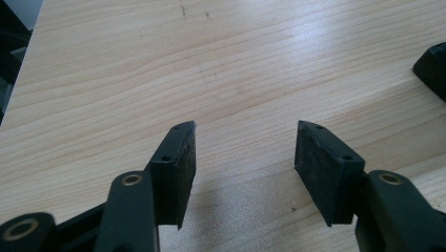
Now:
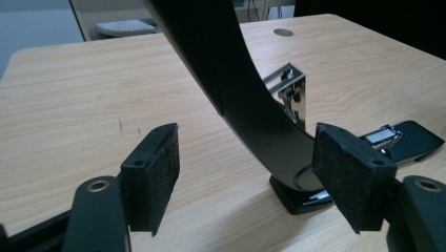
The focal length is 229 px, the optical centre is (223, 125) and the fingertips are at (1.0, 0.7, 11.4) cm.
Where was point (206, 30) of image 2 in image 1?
out of view
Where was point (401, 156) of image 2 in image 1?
out of view
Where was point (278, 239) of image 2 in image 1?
[441, 149]
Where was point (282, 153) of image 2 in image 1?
out of view
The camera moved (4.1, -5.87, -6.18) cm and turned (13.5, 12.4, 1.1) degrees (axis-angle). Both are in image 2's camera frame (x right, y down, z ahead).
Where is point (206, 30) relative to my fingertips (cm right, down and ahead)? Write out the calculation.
Same point in image 1: out of view, so can't triangulate
Estimated depth ≈ 7.8 cm
Right of the camera = (x − centre x) × depth / focal length = (206 − 223) × 7.8 / 229 = -0.6 cm
Down from the camera = (y − centre y) × depth / focal length = (30 − 125) × 7.8 / 229 = -3.2 cm
Offset = (right, down, depth) − fingertips = (-0.6, -3.2, 7.8) − (1.0, 0.7, 11.4) = (-1.6, -3.9, -3.6) cm
If I closed now, would that point be between the fingertips? no
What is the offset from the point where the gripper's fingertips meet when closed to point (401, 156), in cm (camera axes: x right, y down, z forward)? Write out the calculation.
Same point in image 1: out of view, so can't triangulate
Estimated depth ≈ 25.7 cm
Right of the camera ≈ 20.2 cm
Down from the camera ≈ 3.6 cm
Offset = (right, down, depth) − fingertips = (20.2, 3.6, 25.7) − (1.0, 0.7, 11.4) = (19.2, 2.9, 14.3) cm
If I closed now, would that point be between the fingertips? no
